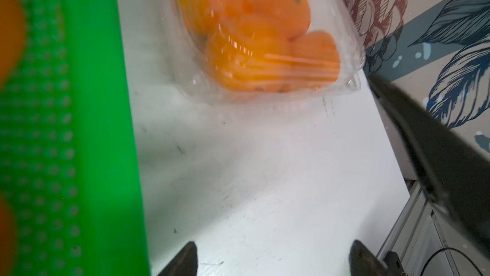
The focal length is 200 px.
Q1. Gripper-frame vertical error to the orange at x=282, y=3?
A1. 10.6 centimetres up

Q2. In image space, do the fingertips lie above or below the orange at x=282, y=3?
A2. below

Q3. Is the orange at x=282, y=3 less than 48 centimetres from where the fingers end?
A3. yes

